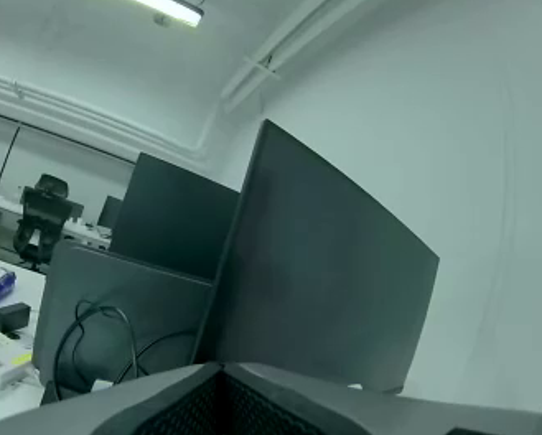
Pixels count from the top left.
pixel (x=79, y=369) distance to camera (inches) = 10
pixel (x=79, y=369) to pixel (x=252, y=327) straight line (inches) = 11
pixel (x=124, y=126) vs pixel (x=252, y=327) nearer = pixel (x=252, y=327)
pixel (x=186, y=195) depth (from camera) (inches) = 21
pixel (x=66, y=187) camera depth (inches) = 74
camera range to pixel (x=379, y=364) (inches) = 18
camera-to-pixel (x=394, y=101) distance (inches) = 52
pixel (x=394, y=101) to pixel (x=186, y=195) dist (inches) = 53
